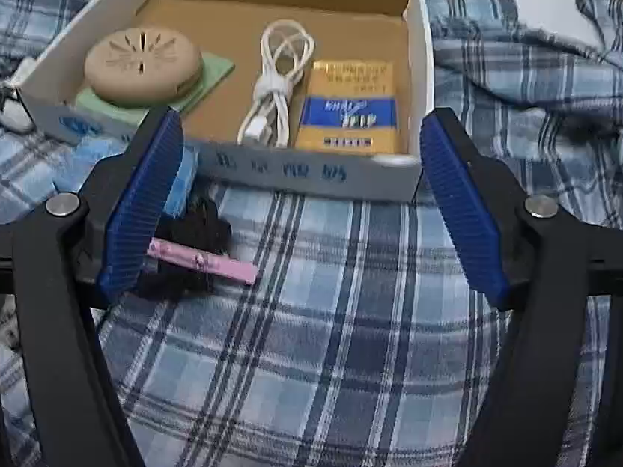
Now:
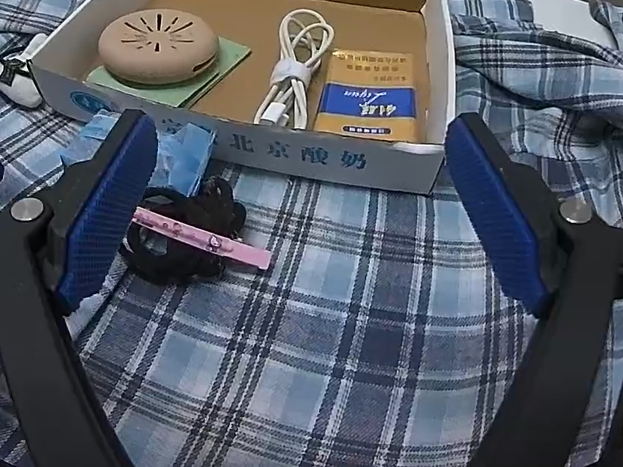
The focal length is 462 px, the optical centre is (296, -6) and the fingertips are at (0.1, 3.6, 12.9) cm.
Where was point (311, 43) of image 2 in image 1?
[292, 54]
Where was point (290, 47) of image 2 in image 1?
[271, 60]
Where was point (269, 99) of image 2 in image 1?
[252, 114]
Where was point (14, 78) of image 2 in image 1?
[5, 103]
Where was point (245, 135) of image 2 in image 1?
[228, 153]
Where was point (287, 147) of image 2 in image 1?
[269, 164]
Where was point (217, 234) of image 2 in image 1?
[204, 251]
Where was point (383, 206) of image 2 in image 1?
[366, 216]
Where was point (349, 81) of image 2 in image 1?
[330, 93]
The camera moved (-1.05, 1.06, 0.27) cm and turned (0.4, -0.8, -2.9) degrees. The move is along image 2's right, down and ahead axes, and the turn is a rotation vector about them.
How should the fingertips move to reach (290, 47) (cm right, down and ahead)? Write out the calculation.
Same point in image 1: (271, 60)
Lens distortion: small
Without the rotation = (271, 60) rotated by (-0.4, 0.8, 2.9) degrees = (274, 62)
Disparity in x = 274 − 290 = -16 px
Pixels from centre = 274 − 296 = -22 px
Depth = (focal length × move right − pixels from centre × move ahead) / disparity = (462 × (-1.05) − (-22) × 0.27) / (-16) = (-485.1 − (-5.94)) / (-16) = -479.16 / (-16) = 29.9 cm
Right of the camera = (x − centre x) × depth / focal length = (290 − 296) × 29.9 / 462 = -0.4 cm
Down from the camera = (y − centre y) × depth / focal length = (47 − (-6)) × 29.9 / 462 = 3.4 cm
Offset = (right, down, depth) − fingertips = (-0.4, 3.4, 29.9) − (0.1, 3.6, 12.9) = (-0.5, -0.2, 17.0) cm
If I closed now, would that point be between the fingertips? no
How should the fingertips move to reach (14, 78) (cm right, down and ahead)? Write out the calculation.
Same point in image 1: (5, 103)
Lens distortion: too large to triangulate
Depth by eye ≈ 25.7 cm
Right of the camera ≈ -18.4 cm
Down from the camera ≈ 5.5 cm
Offset = (right, down, depth) − fingertips = (-18.4, 5.5, 25.7) − (0.1, 3.6, 12.9) = (-18.5, 1.9, 12.8) cm
If I closed now, would that point be between the fingertips? no
